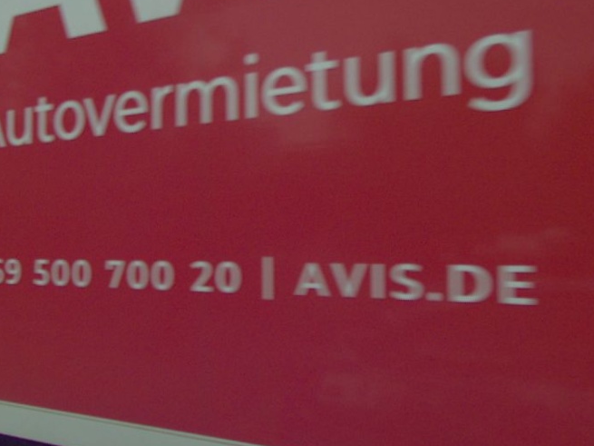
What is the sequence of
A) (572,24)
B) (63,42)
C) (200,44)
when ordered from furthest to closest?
(63,42) → (200,44) → (572,24)

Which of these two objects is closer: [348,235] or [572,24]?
[572,24]

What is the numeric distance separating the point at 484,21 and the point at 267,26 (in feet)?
1.82

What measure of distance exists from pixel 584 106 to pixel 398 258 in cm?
48

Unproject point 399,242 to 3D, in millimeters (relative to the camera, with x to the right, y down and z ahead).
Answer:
(217, 41, 2107)

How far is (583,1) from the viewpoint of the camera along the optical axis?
1938mm

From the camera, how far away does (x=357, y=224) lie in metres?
2.17

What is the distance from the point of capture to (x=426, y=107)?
6.91ft

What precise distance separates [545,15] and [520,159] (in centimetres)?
28

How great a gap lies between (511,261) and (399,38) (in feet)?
1.76

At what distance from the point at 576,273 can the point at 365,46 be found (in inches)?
26.4

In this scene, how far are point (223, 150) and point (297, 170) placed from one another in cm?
25

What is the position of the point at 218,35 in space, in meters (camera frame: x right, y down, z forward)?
(-0.21, -0.48, 2.40)

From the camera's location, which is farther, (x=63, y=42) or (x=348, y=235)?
(x=63, y=42)

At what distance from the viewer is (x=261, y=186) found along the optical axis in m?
2.32

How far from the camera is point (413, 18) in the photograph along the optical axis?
2.12 m

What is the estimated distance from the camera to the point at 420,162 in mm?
2102

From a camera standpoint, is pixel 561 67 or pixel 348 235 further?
pixel 348 235

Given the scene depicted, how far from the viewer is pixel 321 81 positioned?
7.32ft

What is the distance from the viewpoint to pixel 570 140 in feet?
6.31

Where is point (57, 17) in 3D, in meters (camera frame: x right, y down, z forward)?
(-0.74, -0.62, 2.70)

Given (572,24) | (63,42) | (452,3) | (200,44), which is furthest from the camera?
(63,42)

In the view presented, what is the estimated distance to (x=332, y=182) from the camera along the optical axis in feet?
7.27
